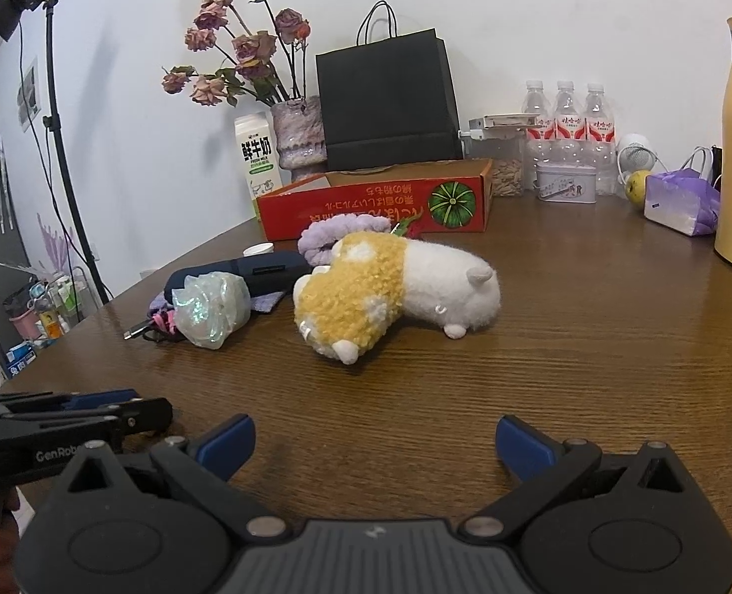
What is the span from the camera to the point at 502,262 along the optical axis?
340mm

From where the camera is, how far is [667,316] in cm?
21.0

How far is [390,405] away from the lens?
0.617 ft

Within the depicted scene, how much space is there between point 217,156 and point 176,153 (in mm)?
177

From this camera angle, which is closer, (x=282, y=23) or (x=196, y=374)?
(x=196, y=374)

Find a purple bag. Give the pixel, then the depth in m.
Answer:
[680,203], 0.358 m

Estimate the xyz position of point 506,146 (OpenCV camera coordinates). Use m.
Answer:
(0.238, -0.265, 0.570)

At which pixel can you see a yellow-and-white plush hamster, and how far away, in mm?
(391, 291), 231 mm

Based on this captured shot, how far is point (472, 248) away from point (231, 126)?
2.558ft

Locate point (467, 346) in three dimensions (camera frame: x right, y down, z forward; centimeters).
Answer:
(6.3, 3.1, 22.5)

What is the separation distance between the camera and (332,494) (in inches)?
5.57

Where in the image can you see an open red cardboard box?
[376,206]

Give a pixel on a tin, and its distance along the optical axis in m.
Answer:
[568,183], 0.533 m

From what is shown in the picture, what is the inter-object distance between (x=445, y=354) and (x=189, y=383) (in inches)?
7.00

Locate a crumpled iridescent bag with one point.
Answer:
(212, 308)

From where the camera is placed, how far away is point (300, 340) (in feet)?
0.87

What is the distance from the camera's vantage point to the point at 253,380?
0.23m

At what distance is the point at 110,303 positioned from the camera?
46.2 centimetres

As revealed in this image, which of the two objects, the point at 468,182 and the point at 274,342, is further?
the point at 468,182

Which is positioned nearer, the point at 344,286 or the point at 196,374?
the point at 344,286

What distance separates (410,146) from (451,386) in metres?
0.55

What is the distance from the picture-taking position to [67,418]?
114 mm
